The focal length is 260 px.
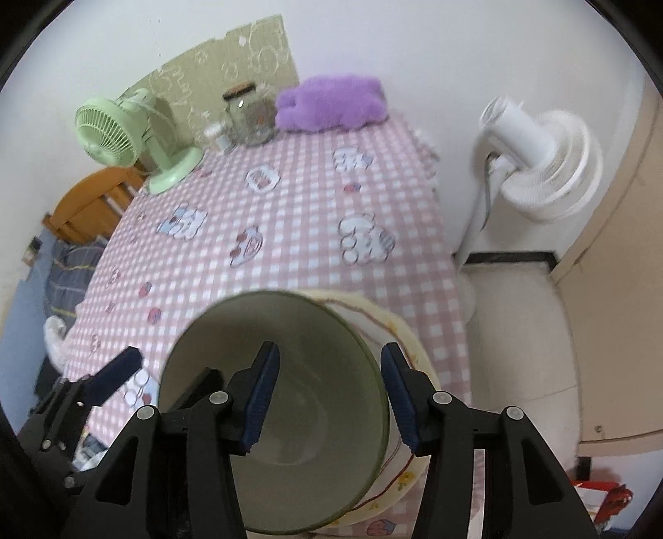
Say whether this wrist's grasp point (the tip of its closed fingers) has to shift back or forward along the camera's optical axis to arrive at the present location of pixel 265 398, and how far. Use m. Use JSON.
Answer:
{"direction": "back", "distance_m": 0.042}

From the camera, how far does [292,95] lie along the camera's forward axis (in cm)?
42.7

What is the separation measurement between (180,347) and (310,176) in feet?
1.097

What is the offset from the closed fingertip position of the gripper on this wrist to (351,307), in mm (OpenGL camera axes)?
(16, 18, -74)

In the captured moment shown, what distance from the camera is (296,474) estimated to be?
0.357 feet

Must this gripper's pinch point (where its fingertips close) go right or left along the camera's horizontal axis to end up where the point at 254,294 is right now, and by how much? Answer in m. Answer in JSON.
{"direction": "left", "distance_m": 0.040}

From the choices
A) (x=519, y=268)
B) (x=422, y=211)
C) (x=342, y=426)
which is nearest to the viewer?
(x=342, y=426)

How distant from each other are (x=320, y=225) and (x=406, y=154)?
0.201m

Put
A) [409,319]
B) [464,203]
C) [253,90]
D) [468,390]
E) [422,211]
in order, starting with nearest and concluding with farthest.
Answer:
[468,390] < [409,319] < [422,211] < [253,90] < [464,203]

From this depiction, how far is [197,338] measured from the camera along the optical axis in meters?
0.131

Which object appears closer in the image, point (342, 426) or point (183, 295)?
point (342, 426)

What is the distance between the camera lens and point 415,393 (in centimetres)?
7.9

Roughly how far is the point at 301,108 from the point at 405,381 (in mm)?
518

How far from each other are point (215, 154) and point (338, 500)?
2.141ft

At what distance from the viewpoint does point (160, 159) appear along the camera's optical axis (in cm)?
47.9

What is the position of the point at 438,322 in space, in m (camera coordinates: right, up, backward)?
(0.107, -0.037, -0.233)

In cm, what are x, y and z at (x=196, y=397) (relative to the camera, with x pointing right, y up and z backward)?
(-6.2, -5.3, -9.9)

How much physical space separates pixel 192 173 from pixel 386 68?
1.631 ft

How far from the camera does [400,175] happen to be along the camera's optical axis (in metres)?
0.346

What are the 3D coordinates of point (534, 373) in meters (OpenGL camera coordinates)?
(0.830, -0.362, -0.739)

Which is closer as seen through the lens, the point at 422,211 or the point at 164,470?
the point at 164,470

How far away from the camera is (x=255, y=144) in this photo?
0.476 metres

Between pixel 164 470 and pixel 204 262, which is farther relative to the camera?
pixel 204 262

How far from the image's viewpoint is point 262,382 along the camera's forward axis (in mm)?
87

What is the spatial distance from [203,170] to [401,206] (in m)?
0.441

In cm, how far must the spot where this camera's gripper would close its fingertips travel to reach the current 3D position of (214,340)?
6.8

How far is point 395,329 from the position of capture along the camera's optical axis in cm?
19.2
